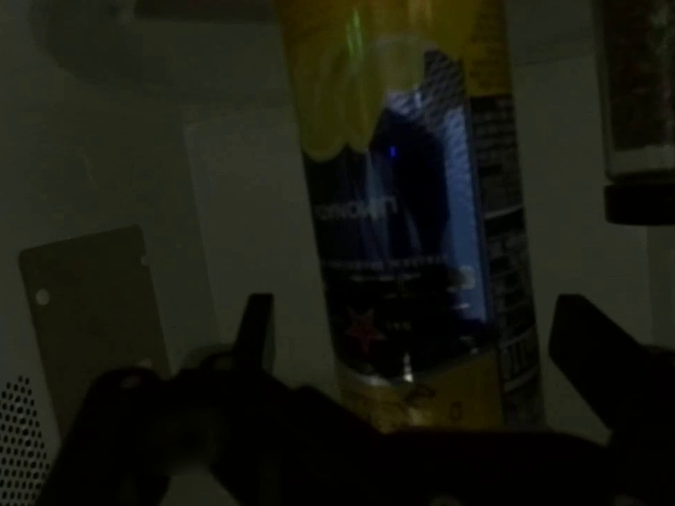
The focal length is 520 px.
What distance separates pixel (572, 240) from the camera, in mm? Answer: roughly 421 mm
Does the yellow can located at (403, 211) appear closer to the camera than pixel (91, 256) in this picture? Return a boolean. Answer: true
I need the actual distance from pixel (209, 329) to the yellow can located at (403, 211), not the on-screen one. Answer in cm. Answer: roughly 33.3 cm
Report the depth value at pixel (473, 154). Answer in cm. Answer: roughly 13.1 cm
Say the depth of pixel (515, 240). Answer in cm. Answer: roughly 14.0 cm
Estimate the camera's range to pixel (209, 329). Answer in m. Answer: roughly 0.432 m
